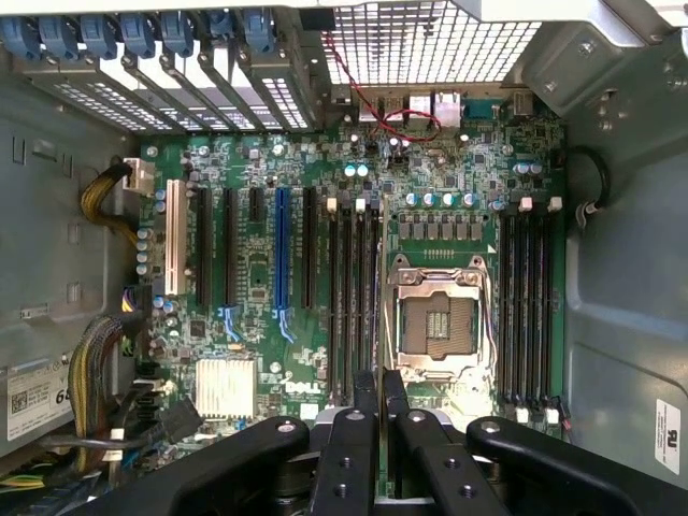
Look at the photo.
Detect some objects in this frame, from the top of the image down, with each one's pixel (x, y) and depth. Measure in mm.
- red wire: [382, 120]; 302 mm
- blue expansion slot: [283, 196]; 313 mm
- black expansion slot: [256, 196]; 314 mm
- white expansion slot: [176, 198]; 311 mm
- black yellow cable bundle: [91, 199]; 260 mm
- black cable: [602, 201]; 261 mm
- black memory slot: [204, 206]; 316 mm
- black memory slot: [230, 210]; 315 mm
- black memory slot: [362, 220]; 311 mm
- black memory slot: [539, 233]; 304 mm
- black memory slot: [310, 240]; 311 mm
- green computer motherboard: [295, 241]; 319 mm
- black memory slot: [347, 271]; 312 mm
- black memory slot: [547, 299]; 303 mm
- black memory slot: [530, 306]; 302 mm
- black memory slot: [370, 319]; 312 mm
- black memory slot: [516, 321]; 303 mm
- black memory slot: [332, 350]; 314 mm
- black memory slot: [503, 359]; 304 mm
- black yellow cable bundle: [86, 381]; 246 mm

